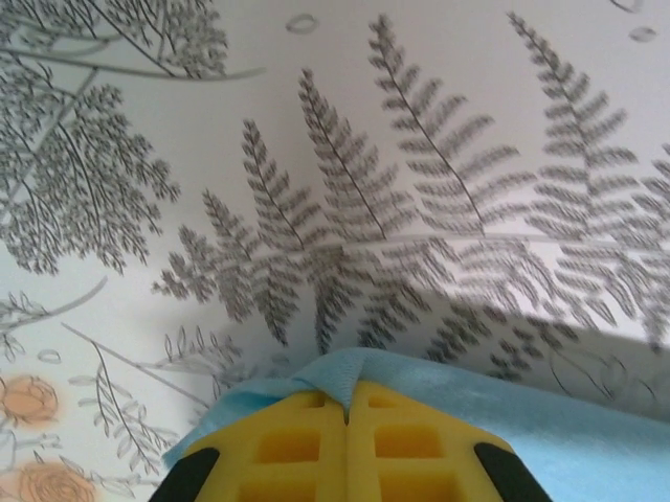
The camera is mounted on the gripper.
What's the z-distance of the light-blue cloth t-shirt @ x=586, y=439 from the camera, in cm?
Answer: 11 cm.
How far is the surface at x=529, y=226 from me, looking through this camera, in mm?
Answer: 103 mm.
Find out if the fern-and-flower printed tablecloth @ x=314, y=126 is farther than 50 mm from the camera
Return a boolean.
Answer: True
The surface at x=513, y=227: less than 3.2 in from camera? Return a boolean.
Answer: False
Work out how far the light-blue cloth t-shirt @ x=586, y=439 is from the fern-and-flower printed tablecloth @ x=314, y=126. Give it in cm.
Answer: 11 cm.
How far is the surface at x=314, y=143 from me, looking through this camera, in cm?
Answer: 10 cm.
